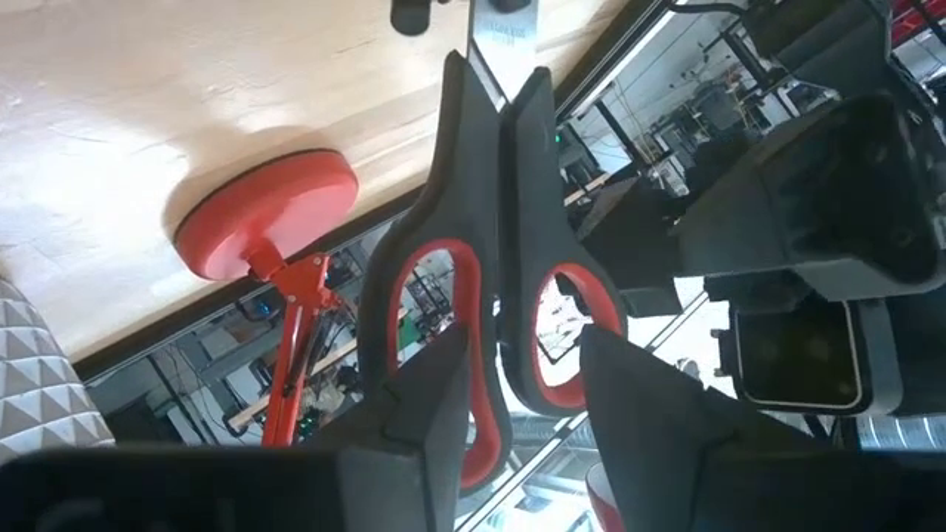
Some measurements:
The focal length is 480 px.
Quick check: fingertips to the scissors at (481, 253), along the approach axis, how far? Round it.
About 1 centimeter
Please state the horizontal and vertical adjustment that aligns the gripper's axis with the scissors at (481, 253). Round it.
1 centimeter to the left, 2 centimeters up
